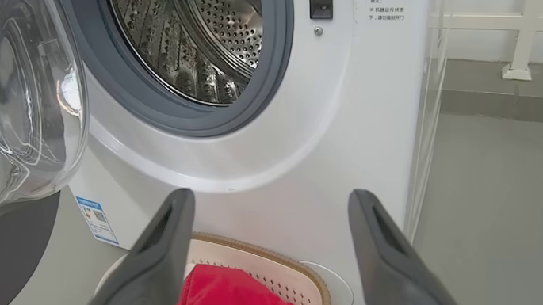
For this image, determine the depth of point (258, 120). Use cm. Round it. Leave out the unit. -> 46
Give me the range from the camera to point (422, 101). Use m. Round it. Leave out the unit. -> 0.35
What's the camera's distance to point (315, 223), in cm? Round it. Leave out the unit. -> 48
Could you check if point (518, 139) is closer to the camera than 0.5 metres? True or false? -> false
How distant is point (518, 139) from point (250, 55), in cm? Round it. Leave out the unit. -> 67
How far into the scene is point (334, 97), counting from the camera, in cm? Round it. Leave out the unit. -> 39
